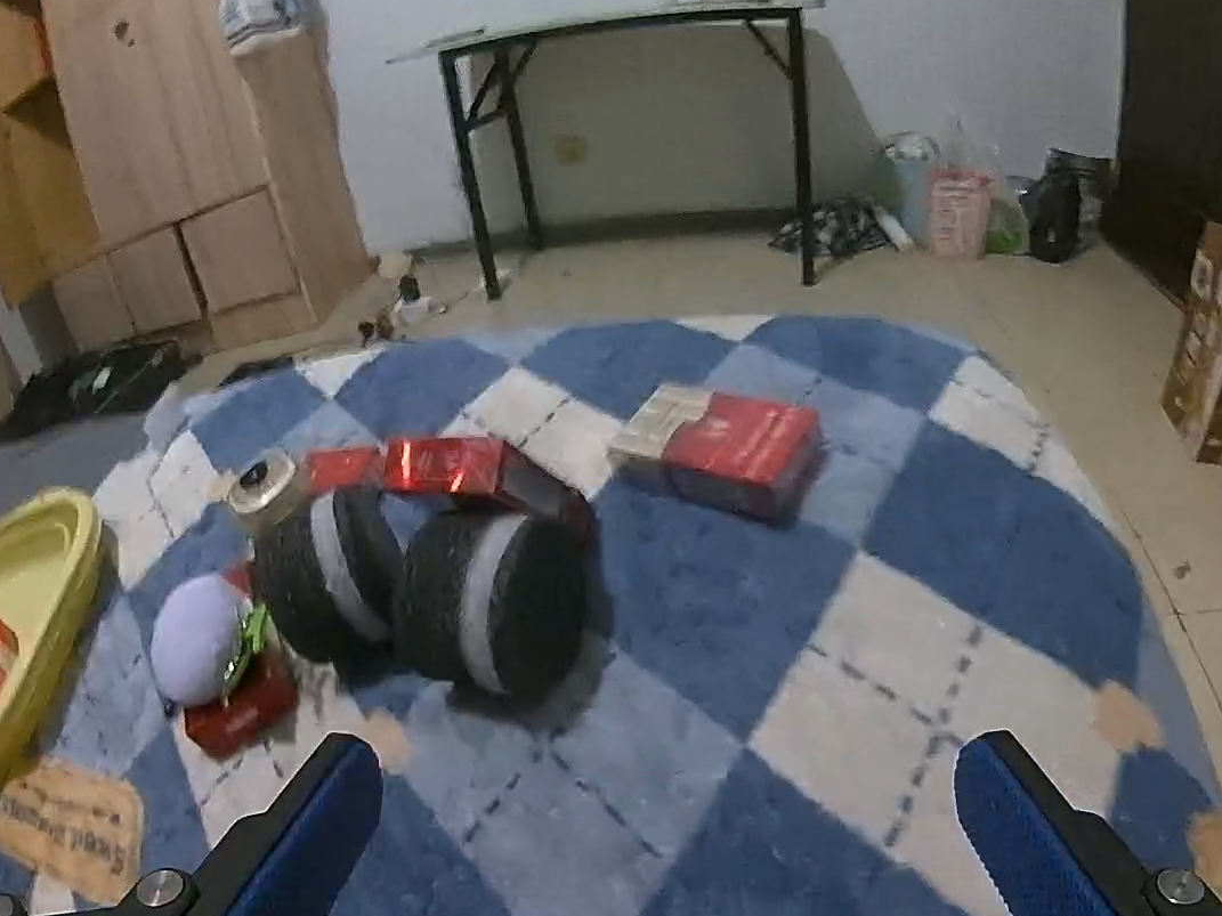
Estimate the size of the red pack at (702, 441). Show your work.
True span ≈ 10.9 cm
Endpoints: (628, 422), (813, 471)
Apparent span = √((813 − 628)² + (471 − 422)²) = 191 px
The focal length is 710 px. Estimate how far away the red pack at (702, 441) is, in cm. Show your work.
Depth = focal length × true span / apparent span = 710 × 10.9 / 191 = 40.5 cm
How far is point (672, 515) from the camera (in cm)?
38.2
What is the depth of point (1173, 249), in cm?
146.8
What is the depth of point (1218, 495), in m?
1.035
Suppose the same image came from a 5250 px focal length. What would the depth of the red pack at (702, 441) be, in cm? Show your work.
Depth = focal length × true span / apparent span = 5250 × 10.9 / 191 = 299.6 cm
